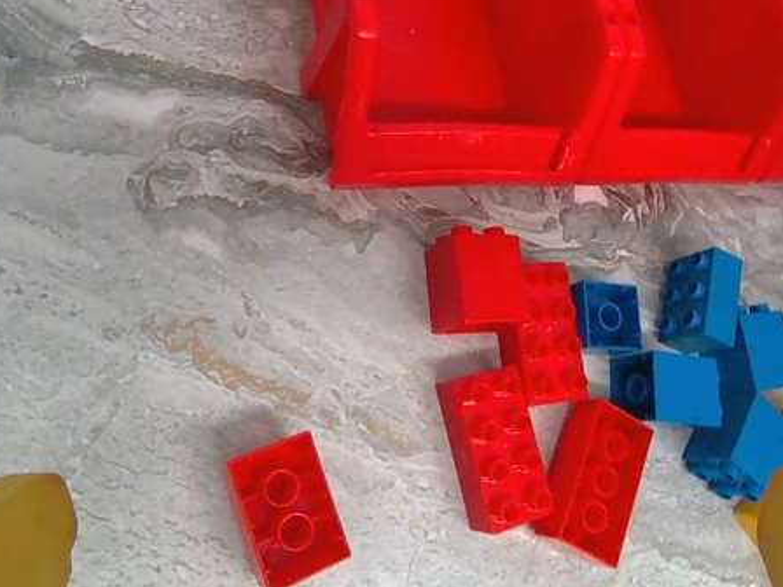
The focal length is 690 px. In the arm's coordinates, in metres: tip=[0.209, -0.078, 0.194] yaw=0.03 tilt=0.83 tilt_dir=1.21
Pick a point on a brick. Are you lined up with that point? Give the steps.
Brick: at (287, 511)
Going straight down, the gripper lands at: (230, 484)
Gap right in the picture ≈ 0.021 m
Gap up in the picture ≈ -0.010 m
Picture right, in the arm's axes = (cos(yaw), sin(yaw)) = (cos(0.03), sin(0.03)) = (1.000, 0.030)
Picture up, in the arm's axes = (-sin(yaw), cos(yaw)) = (-0.030, 1.000)
Move = gap right × picture right + gap up × picture up = 0.021 × (1.000, 0.030) + (-0.010) × (-0.030, 1.000) = (0.021, -0.009) m
New position = tip + move = (0.209, -0.078) + (0.021, -0.009) = (0.230, -0.087) m
Distance to move = √(0.021² + (-0.009)²) = 0.023 m
Lined up (within 0.02 m)? 0.023 ≥ 0.02, so no
